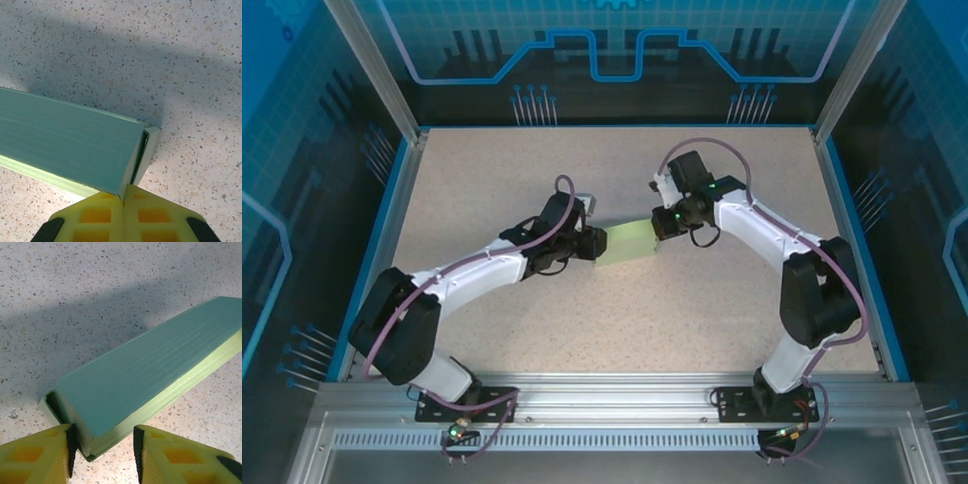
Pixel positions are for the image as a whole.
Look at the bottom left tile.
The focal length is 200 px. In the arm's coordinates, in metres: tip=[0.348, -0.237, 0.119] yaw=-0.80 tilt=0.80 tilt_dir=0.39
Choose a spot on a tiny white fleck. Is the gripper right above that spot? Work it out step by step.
Tiny white fleck: at (14, 414)
Going straight down, the gripper lands at: (65, 424)
Gap right in the image ~ -0.047 m
Gap up in the image ~ 0.009 m
Image right, in the arm's axes = (cos(yaw), sin(yaw)) = (cos(-0.80), sin(-0.80)) = (0.697, -0.717)
Image up, in the arm's axes = (-sin(yaw), cos(yaw)) = (0.717, 0.697)
Move = gap right * image right + gap up * image up = -0.047 * (0.697, -0.717) + 0.009 * (0.717, 0.697) = (-0.026, 0.040) m
Target = tip + move = (0.348, -0.237) + (-0.026, 0.040) = (0.322, -0.197) m
Distance to move = sqrt((-0.026)**2 + 0.040**2) = 0.048 m
Lined up (within 0.02 m)? 0.048 >= 0.02, so no
